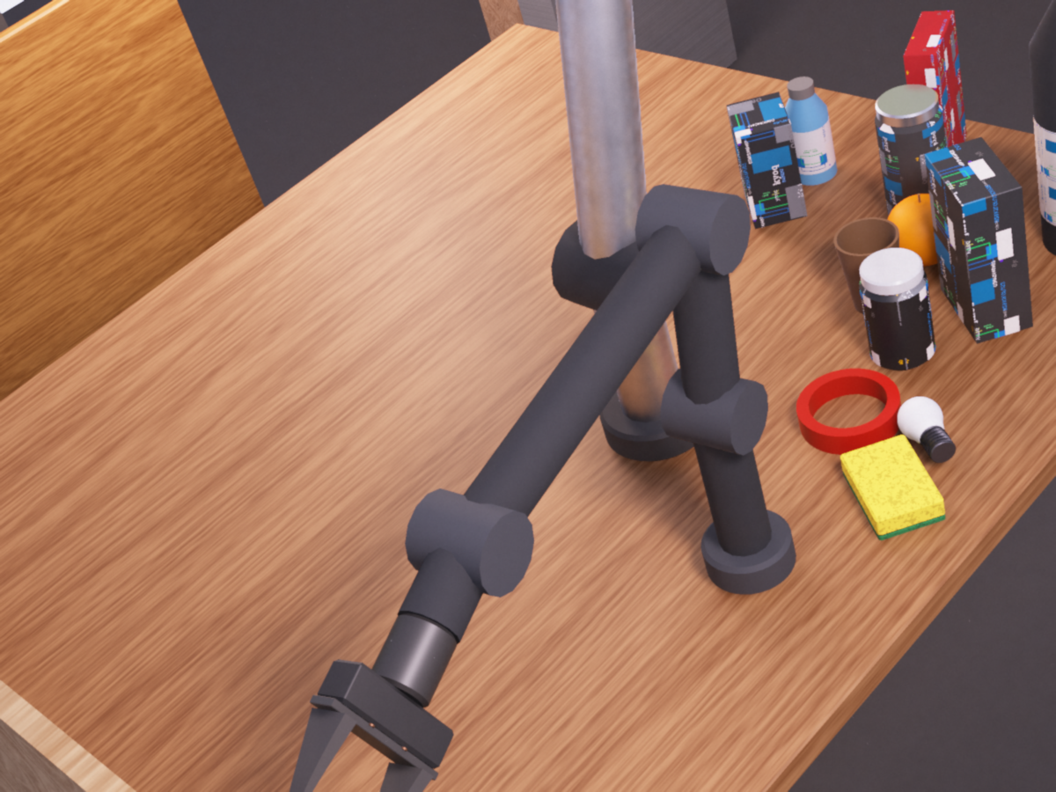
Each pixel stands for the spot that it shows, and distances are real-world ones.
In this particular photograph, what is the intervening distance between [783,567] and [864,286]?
311 millimetres

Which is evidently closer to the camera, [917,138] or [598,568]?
[598,568]

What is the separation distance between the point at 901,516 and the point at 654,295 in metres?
0.373

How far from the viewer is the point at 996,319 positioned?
1637 mm

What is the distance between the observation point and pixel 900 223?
1.735 metres

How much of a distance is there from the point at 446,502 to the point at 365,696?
156 millimetres

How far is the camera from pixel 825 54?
13.239 ft

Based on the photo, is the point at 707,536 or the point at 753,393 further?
the point at 707,536

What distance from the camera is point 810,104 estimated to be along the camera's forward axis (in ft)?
6.178

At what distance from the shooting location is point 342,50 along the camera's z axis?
473.9 cm

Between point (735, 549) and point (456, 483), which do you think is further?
point (456, 483)

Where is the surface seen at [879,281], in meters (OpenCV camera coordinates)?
(0.338, -0.111, 1.588)

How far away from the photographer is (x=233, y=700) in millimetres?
1538

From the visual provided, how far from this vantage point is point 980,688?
2491 mm

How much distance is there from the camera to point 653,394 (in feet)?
5.291

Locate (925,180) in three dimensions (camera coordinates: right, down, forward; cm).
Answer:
(42.9, -23.2, 178.1)

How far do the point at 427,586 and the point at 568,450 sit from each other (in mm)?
149
